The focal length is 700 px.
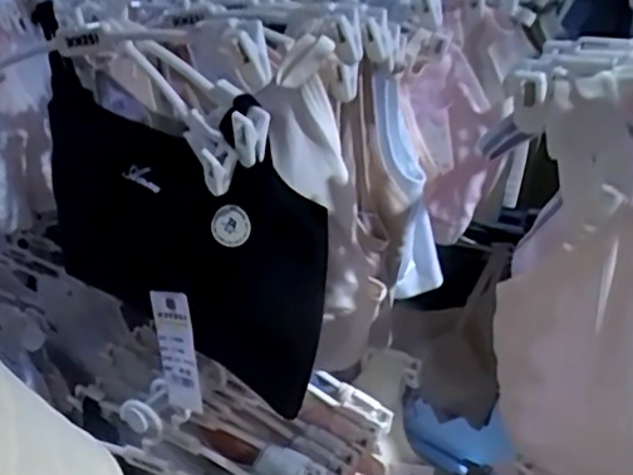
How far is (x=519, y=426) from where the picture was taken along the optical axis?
0.398m

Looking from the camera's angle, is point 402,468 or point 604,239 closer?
point 604,239

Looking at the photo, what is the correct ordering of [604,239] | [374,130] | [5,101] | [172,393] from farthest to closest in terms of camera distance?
[5,101], [172,393], [374,130], [604,239]

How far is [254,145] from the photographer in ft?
1.228

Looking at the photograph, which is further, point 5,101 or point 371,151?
point 5,101

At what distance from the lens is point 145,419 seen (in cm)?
52.9

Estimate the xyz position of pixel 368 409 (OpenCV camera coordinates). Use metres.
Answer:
(0.047, 0.154, 0.636)

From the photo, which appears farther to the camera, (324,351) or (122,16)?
(324,351)

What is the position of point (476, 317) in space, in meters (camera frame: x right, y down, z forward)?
(0.193, 0.096, 0.856)

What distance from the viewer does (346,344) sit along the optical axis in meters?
0.524

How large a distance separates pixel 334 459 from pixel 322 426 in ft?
0.117

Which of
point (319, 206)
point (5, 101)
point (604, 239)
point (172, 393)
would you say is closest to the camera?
point (604, 239)

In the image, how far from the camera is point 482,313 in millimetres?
847

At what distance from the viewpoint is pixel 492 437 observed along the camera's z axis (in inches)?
37.88

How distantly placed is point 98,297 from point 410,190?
48.0cm

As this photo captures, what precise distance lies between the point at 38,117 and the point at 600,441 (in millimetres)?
602

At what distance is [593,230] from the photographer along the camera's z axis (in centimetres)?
32.3

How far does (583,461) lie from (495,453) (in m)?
0.634

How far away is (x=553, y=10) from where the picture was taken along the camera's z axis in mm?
638

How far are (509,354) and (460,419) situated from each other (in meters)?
0.617

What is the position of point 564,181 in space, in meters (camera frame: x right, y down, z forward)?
(0.123, -0.028, 0.355)

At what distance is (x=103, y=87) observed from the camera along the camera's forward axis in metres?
0.529

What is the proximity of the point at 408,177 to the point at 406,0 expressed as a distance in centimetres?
12.5
